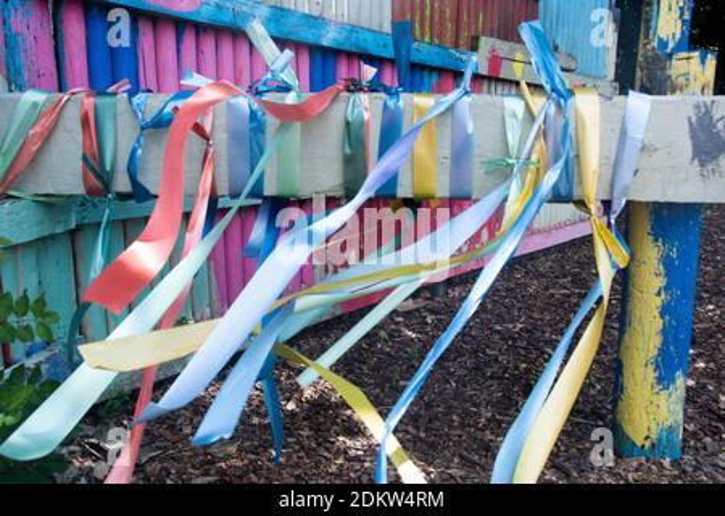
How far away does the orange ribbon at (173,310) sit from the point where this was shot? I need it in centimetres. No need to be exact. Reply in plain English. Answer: The orange ribbon at (173,310) has a depth from the camera of 119 cm.
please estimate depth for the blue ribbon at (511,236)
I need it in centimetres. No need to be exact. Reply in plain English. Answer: The image puts the blue ribbon at (511,236) at a depth of 115 cm.
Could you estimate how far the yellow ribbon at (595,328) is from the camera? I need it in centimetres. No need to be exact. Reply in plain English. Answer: Looking through the camera, the yellow ribbon at (595,328) is about 113 cm away.
